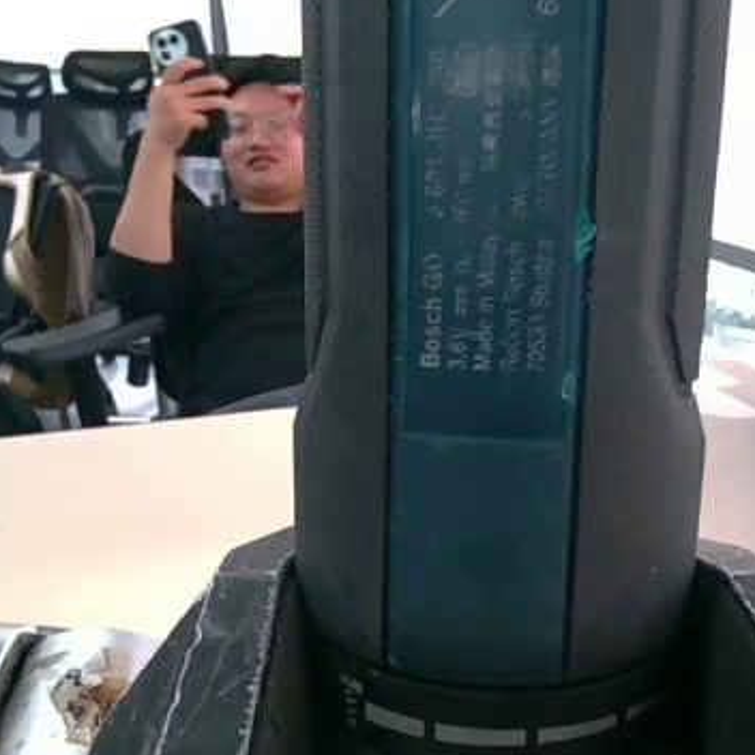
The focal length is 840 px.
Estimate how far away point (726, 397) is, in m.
0.700
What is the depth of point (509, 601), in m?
0.067
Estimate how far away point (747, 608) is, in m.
0.070
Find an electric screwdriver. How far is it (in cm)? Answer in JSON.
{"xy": [507, 237], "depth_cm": 6.2}
